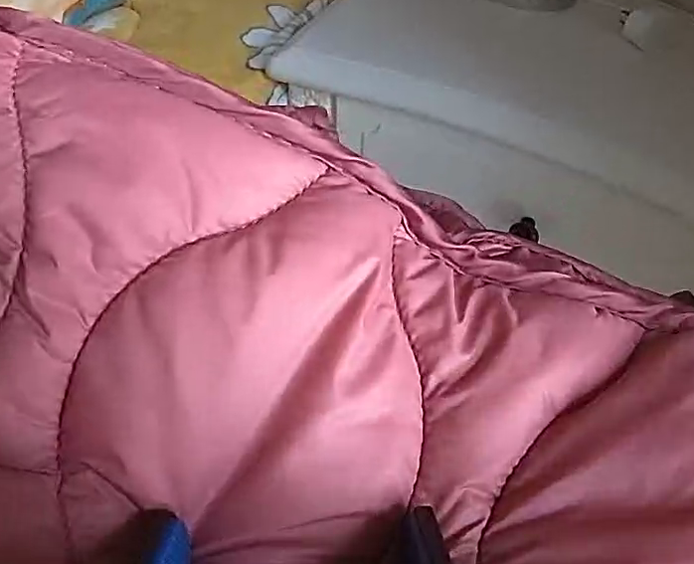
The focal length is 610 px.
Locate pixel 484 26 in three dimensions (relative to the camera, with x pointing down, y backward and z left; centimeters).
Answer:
(-26.1, -57.4, -13.8)

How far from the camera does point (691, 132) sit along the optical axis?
495 mm

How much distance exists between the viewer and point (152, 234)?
5.10 inches

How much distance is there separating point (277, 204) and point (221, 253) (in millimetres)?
18

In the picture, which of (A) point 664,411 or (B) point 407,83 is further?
(B) point 407,83

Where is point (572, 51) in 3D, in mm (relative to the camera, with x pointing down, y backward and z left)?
(-237, -557, -223)

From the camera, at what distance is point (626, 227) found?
0.500m

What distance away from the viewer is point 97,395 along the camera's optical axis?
0.118 m

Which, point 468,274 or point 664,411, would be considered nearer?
point 664,411

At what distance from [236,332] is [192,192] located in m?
0.035

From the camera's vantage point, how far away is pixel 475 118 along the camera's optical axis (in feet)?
1.636

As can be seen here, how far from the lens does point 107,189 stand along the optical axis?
130 mm

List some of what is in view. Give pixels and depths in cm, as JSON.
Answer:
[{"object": "white nightstand", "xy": [557, 72], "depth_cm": 53.1}, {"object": "pink quilted padded coat", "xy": [278, 281], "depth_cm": 12.5}]

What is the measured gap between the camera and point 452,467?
11.7 centimetres

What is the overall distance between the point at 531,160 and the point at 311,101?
20.6cm

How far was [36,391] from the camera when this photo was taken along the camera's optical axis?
120 mm

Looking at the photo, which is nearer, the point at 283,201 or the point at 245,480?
the point at 245,480

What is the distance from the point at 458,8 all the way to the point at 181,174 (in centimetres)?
55.4
